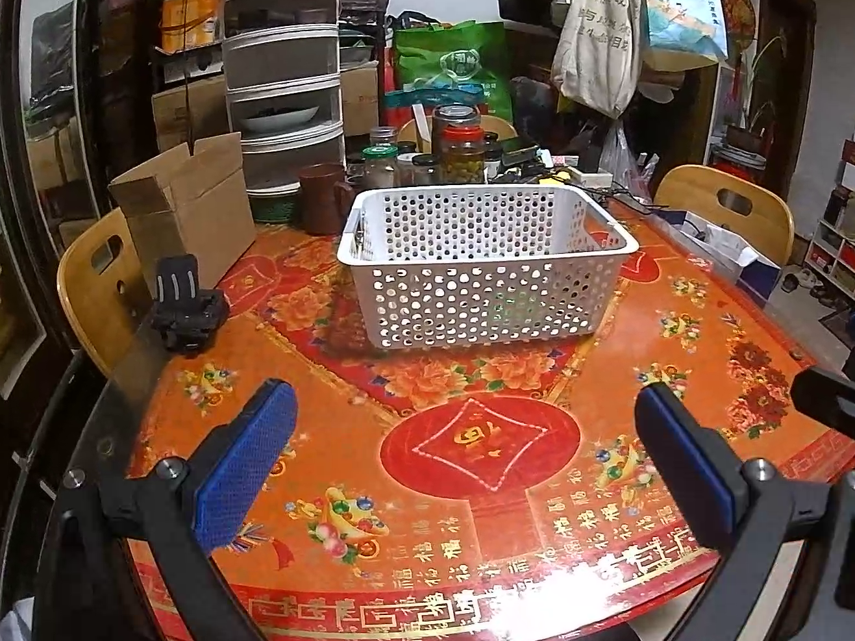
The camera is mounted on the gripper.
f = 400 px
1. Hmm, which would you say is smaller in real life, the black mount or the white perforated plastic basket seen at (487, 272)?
The black mount.
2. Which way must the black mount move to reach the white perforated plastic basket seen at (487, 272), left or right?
Right.
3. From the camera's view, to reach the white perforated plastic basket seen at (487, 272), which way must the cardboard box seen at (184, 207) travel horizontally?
Right.
